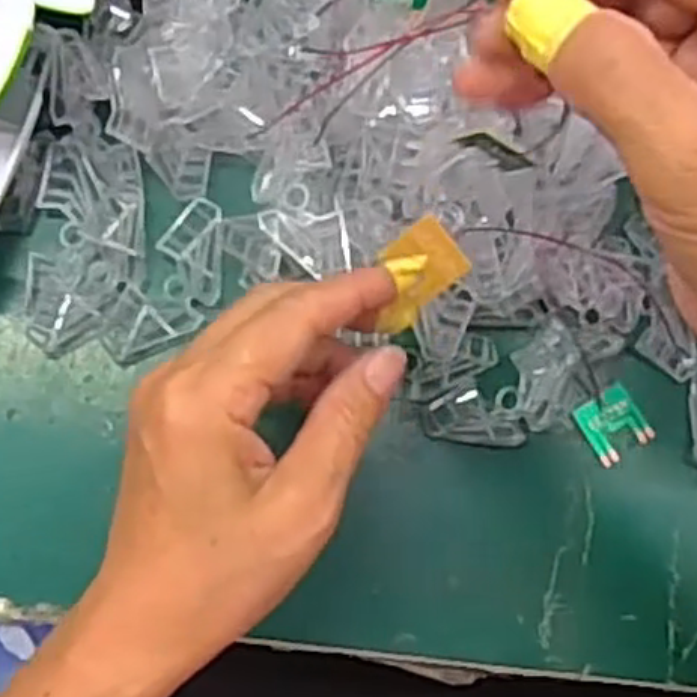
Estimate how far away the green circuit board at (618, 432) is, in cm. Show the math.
Opposite edges: (578, 405), (618, 464)
Actual span ~ 2.8 cm
Apparent span = sqrt((618 - 578)**2 + (464 - 405)**2) = 71 px
Focal length ~ 1000 px
Distance from the camera = focal length * actual span / apparent span = 1000 * 2.8 / 71 = 39.4 cm
